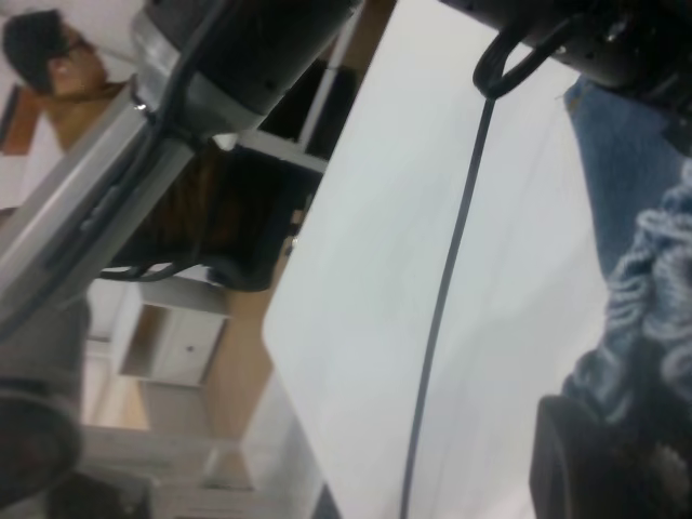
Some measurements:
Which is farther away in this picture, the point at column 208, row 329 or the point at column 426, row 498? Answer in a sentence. Out of the point at column 208, row 329 and the point at column 426, row 498, the one further from the camera is the point at column 208, row 329.
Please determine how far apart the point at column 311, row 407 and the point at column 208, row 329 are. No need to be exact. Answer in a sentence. From the point at column 311, row 407 to the point at column 208, row 329 it is 2.6 m.
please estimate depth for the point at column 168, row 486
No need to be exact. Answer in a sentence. Seen from the camera, the point at column 168, row 486 lies at a depth of 1.4 m.
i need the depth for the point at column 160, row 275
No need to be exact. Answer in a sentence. As far as I can tell, the point at column 160, row 275 is 2.0 m from the camera.
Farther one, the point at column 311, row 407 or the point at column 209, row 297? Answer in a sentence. Depth comparison of the point at column 311, row 407 and the point at column 209, row 297: the farther is the point at column 209, row 297.
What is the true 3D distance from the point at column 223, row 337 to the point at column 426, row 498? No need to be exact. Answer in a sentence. The point at column 223, row 337 and the point at column 426, row 498 are 2.8 m apart.
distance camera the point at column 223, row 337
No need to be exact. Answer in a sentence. From where the picture was taken, the point at column 223, row 337 is about 3.2 m away.
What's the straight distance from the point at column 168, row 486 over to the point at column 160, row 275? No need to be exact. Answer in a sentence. The point at column 168, row 486 and the point at column 160, row 275 are 0.8 m apart.
